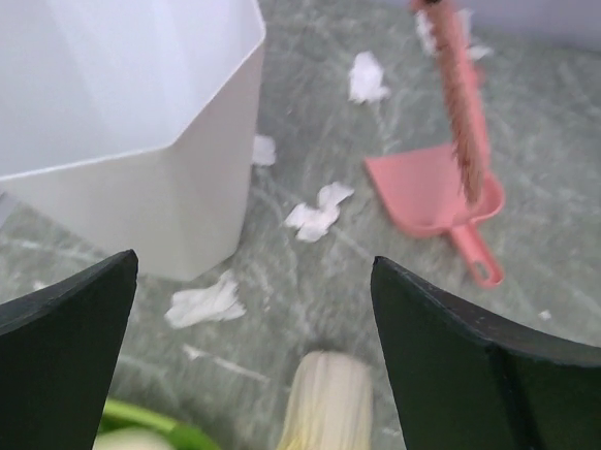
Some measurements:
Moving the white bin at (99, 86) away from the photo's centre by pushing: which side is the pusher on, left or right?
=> Right.
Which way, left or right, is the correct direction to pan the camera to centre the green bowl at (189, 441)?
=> Left.
